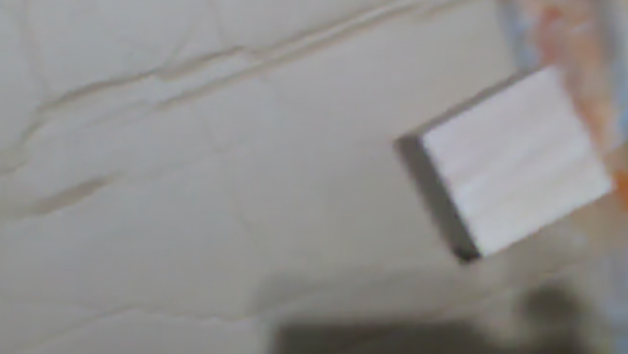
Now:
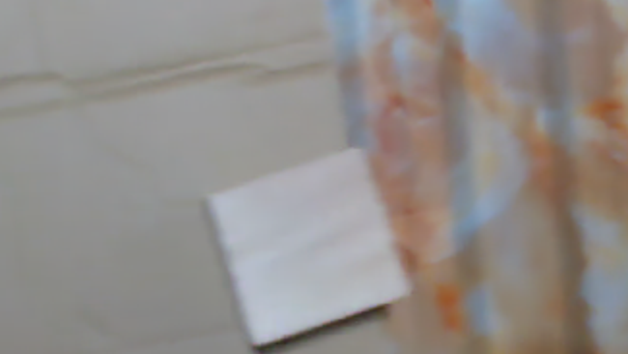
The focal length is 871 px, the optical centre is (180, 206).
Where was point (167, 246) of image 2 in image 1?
[366, 182]
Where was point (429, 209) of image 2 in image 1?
[595, 107]
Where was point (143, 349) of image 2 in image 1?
[361, 274]
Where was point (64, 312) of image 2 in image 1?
[286, 255]
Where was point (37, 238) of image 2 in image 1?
[251, 195]
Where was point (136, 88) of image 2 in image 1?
[314, 46]
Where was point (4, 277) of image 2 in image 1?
[229, 234]
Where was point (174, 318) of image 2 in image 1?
[384, 243]
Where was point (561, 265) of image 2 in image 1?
out of view
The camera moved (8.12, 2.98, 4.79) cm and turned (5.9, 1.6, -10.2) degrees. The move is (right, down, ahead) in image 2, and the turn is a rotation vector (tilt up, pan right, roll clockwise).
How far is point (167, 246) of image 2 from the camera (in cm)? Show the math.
Same point in image 1: (366, 182)
Lens distortion: small
Corrected for the turn = (366, 182) rotated by (-5.9, -1.6, 10.2) degrees = (335, 302)
Shift in x = 335 - 167 = 168 px
Pixels from centre = 335 - 180 = 155 px
Depth = (focal length · move right - pixels from centre · move ahead) / shift = (871 · 8.12 - 155 · 4.79) / 168 = (7072.52 - 742.45) / 168 = 6330.07 / 168 = 37.7 cm
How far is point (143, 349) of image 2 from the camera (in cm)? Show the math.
Same point in image 1: (361, 274)
Lens distortion: small
Corrected for the turn = (361, 274) rotated by (-5.9, -1.6, 10.2) degrees = (315, 394)
Shift in x = 315 - 143 = 172 px
Pixels from centre = 315 - 180 = 135 px
Depth = (focal length · move right - pixels from centre · move ahead) / shift = (871 · 8.12 - 135 · 4.79) / 172 = (7072.52 - 646.65) / 172 = 6425.87 / 172 = 37.4 cm
